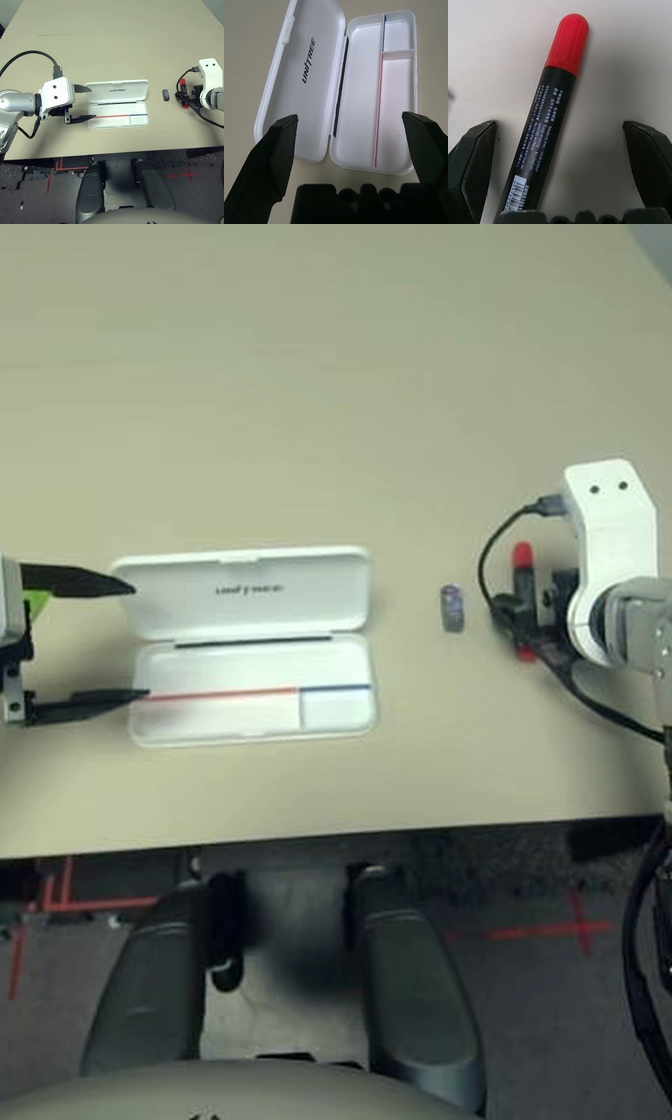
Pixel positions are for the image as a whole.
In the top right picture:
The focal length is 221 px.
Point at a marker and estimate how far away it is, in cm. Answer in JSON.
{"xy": [550, 106], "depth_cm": 10.7}
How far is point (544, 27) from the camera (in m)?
0.13
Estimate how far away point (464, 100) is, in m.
0.12
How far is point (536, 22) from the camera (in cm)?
12.6
